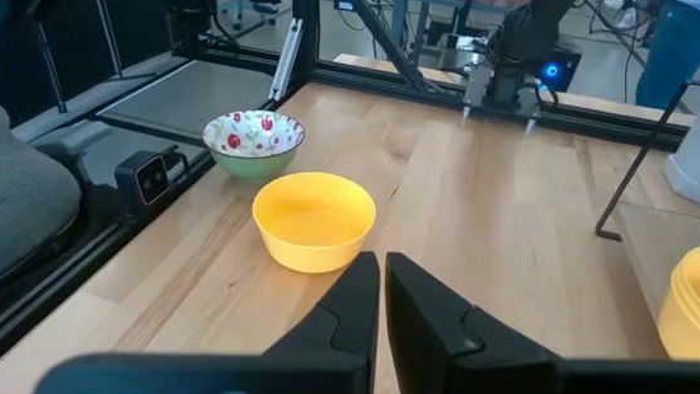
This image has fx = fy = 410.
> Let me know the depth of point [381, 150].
Point [381, 150] sits about 0.492m away.
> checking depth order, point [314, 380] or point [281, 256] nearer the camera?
The closer one is point [314, 380].
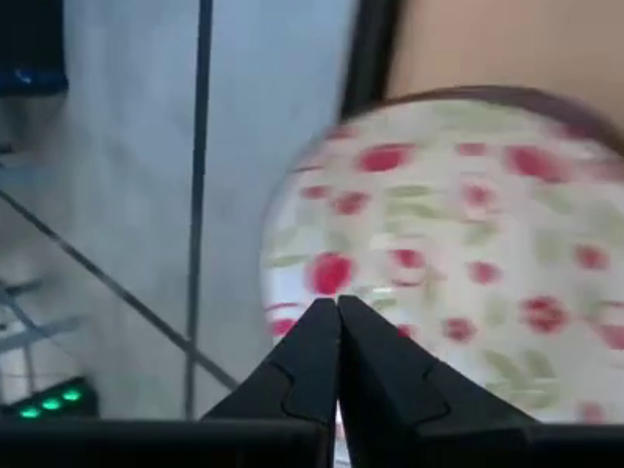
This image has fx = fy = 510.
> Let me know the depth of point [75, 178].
Point [75, 178] sits about 2.463m away.
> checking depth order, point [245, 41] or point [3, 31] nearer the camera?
The closer one is point [245, 41].
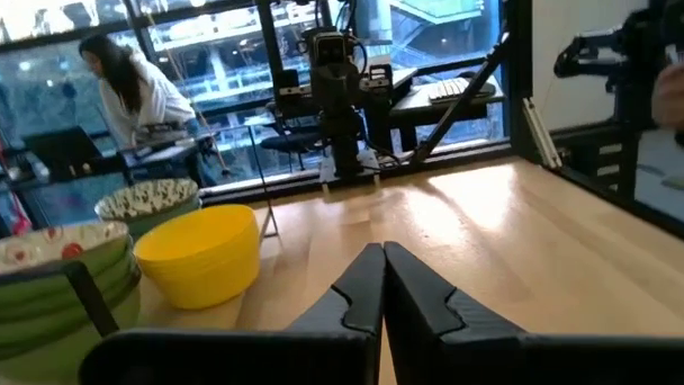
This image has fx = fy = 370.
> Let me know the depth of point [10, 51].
Point [10, 51] sits about 2.806m away.
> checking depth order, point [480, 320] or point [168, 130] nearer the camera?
The closer one is point [480, 320].
